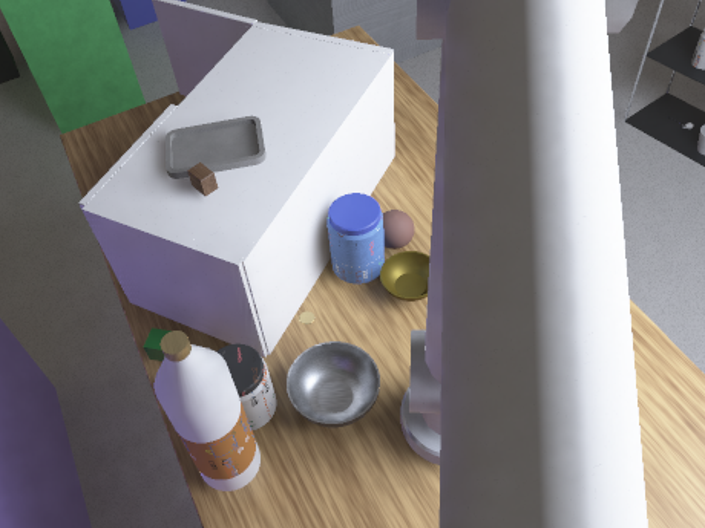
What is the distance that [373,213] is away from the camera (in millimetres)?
1076

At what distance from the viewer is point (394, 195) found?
4.219 feet

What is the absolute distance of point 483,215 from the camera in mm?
309

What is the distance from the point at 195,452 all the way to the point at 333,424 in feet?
0.641

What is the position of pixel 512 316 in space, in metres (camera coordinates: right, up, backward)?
(0.064, -0.021, -0.286)

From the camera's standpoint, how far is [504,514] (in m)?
0.261

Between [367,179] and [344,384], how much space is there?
1.289 feet

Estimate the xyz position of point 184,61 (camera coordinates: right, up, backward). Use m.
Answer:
(-0.347, 0.419, -1.430)

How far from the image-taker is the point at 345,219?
1071 millimetres

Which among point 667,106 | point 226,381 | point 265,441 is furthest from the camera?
point 667,106

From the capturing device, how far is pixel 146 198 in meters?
0.991

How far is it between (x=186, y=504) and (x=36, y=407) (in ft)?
1.511

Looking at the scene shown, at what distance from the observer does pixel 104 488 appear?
182.1 centimetres

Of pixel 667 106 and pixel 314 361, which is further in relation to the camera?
pixel 667 106

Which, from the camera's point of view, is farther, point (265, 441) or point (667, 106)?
point (667, 106)

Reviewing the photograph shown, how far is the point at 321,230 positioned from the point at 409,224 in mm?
153

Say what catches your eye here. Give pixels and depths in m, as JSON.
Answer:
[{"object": "bottle", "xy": [207, 412], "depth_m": 0.776}, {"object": "bowl", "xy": [406, 276], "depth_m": 1.161}, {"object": "block", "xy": [203, 179], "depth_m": 0.963}, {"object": "ball", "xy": [397, 228], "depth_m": 1.155}]

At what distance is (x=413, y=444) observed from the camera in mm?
957
